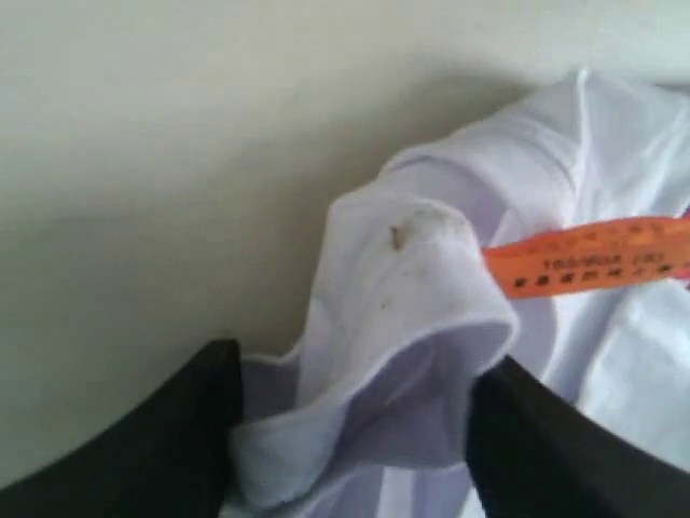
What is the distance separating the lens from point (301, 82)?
12.4cm

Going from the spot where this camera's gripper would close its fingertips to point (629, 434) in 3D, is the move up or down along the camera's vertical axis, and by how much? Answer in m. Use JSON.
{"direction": "down", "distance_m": 0.035}

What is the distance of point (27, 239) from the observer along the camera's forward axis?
0.344 feet

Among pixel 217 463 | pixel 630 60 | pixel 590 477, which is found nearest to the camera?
pixel 590 477

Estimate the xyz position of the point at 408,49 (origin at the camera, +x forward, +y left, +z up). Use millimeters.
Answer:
(136, -17, 47)

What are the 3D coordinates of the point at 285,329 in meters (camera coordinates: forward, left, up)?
(0.133, 0.015, -0.024)

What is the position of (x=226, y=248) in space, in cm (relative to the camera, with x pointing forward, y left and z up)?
(12.3, 2.7, -0.3)

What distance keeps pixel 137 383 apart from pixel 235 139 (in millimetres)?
58

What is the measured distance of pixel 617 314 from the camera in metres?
0.171

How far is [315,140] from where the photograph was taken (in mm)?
129

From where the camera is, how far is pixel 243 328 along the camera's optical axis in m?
0.128

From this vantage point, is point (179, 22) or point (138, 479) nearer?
point (138, 479)

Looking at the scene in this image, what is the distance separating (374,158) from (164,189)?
0.172 feet

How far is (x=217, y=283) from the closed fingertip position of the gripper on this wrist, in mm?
37

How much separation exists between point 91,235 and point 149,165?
0.73 inches

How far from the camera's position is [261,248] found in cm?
12.7

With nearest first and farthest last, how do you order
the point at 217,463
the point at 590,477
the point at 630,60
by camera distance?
the point at 590,477 → the point at 217,463 → the point at 630,60

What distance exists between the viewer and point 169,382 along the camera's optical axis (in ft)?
0.311

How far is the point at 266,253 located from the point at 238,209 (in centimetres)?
1.3

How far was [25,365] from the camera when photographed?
108 mm

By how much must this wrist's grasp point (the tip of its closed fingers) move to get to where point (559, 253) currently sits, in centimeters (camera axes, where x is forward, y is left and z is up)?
(0.1, -4.7, 2.8)

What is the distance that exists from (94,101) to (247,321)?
58mm

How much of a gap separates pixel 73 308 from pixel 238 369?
0.036 meters

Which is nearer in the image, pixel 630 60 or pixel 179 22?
pixel 179 22

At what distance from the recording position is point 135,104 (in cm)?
10.9

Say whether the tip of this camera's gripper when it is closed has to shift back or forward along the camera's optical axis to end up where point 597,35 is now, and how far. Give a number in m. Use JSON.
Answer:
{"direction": "forward", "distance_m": 0.046}

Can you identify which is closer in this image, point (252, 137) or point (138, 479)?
point (138, 479)
